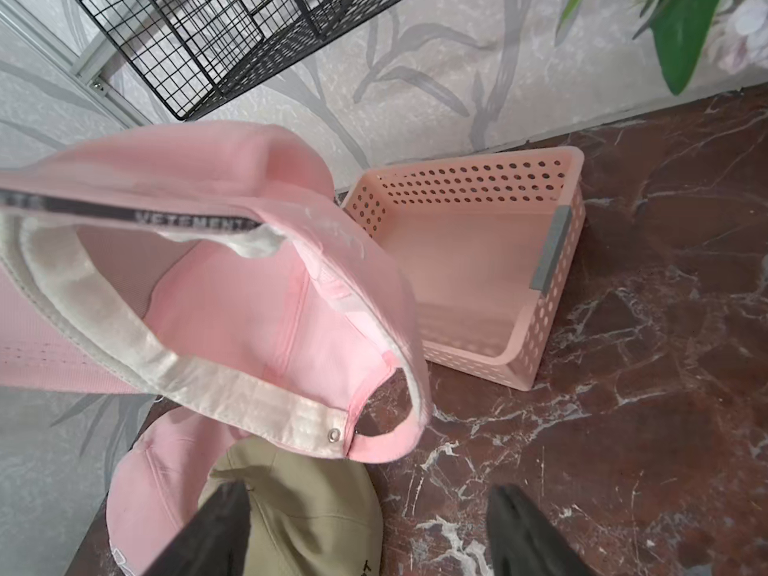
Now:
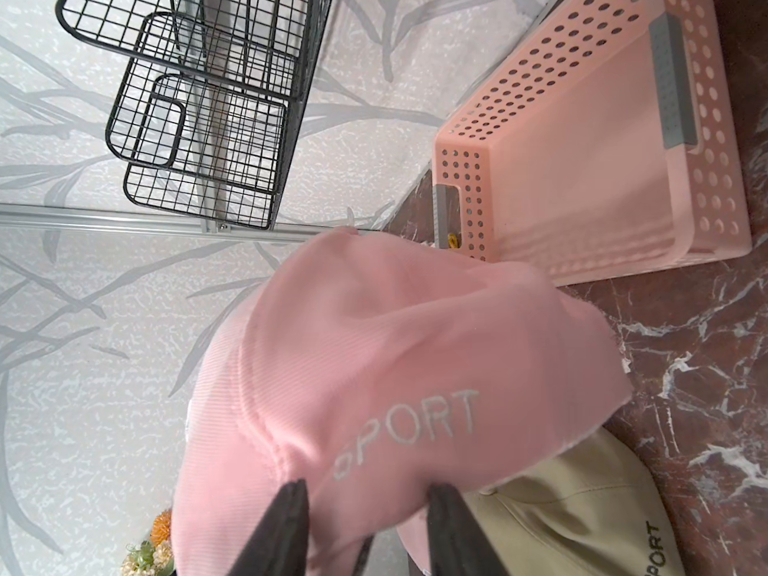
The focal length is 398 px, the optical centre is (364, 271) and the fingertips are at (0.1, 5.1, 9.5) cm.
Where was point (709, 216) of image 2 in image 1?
[525, 350]
